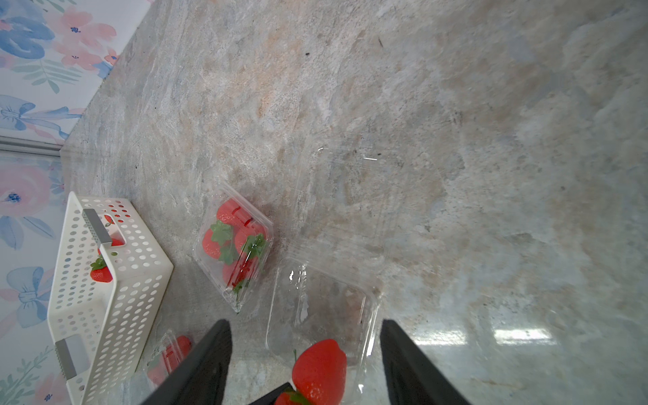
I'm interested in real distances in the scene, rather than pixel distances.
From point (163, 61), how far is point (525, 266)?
0.534 metres

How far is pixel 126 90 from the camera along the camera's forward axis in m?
0.455

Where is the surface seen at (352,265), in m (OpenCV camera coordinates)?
(0.042, 0.057, 0.223)

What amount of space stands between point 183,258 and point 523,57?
1.458 ft

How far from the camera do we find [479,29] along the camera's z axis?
0.564 feet

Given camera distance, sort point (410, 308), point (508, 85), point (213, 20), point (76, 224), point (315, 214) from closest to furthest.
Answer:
1. point (508, 85)
2. point (410, 308)
3. point (315, 214)
4. point (213, 20)
5. point (76, 224)

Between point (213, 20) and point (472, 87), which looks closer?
point (472, 87)

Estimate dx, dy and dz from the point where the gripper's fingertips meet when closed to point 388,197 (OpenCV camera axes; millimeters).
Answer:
(71, -55, 111)

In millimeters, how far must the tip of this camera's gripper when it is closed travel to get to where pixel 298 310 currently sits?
172

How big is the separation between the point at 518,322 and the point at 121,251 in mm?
459

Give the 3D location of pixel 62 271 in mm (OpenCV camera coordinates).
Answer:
(-472, 124, 433)

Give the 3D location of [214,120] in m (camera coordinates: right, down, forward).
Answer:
(-0.135, -0.108, 0.324)

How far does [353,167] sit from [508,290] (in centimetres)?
14.8

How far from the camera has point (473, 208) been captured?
17.4 centimetres

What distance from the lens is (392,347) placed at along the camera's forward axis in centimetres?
8.3

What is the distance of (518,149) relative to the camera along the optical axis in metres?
0.161

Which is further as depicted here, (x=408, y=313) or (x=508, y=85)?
(x=408, y=313)

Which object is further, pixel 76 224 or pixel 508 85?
pixel 76 224

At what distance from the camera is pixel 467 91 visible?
176 mm

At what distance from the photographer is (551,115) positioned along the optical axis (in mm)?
153

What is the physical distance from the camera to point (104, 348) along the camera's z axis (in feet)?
1.120

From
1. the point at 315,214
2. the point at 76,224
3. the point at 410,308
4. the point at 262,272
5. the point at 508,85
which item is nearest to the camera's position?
the point at 508,85

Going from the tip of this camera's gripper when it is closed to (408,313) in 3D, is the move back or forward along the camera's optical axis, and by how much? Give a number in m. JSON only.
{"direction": "forward", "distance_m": 0.103}

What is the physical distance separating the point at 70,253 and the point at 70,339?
0.164m

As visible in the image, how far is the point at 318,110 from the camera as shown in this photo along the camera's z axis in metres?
0.241

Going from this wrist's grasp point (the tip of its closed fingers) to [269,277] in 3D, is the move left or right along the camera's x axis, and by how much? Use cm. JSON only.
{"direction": "left", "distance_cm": 5.0}

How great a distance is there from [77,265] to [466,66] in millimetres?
672
